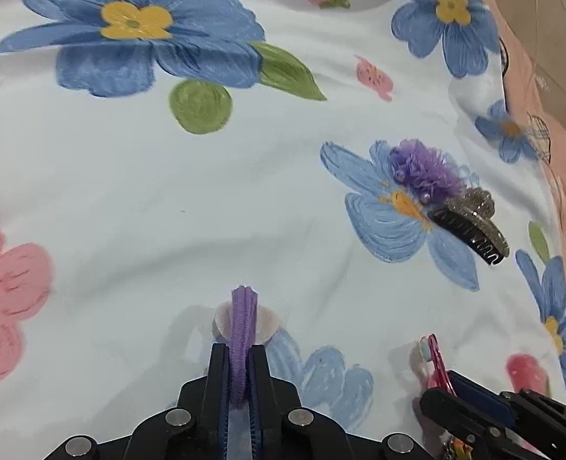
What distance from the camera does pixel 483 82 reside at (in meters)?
0.459

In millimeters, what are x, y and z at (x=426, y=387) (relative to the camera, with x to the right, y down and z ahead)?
(92, 92, 168)

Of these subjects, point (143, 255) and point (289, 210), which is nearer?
point (143, 255)

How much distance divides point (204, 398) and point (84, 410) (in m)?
0.065

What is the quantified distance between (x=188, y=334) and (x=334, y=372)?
76 mm

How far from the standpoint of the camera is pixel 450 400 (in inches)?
5.54

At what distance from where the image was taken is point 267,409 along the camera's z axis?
0.077 m

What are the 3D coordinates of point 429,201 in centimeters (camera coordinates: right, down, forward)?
(14.1, -3.0, 28.9)

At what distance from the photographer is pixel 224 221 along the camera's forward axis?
0.175 metres

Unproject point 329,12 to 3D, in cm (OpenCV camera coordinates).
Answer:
(8.0, -32.4, 40.3)

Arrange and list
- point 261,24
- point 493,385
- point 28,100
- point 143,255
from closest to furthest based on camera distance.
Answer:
1. point 143,255
2. point 28,100
3. point 493,385
4. point 261,24

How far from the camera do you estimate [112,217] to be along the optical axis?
14.9cm

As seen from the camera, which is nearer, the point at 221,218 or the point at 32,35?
the point at 221,218

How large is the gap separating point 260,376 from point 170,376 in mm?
52

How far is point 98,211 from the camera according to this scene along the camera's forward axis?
0.485 feet

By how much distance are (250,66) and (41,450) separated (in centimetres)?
33.1

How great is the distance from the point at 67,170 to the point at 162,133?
0.217 ft

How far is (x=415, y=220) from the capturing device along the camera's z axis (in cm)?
23.6

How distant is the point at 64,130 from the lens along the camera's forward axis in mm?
166

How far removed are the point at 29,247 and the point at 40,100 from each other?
0.122 metres

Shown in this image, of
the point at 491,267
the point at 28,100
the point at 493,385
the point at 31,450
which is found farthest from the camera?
the point at 491,267

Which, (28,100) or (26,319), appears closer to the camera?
(26,319)

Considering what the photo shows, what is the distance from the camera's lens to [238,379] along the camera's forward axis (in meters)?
0.112
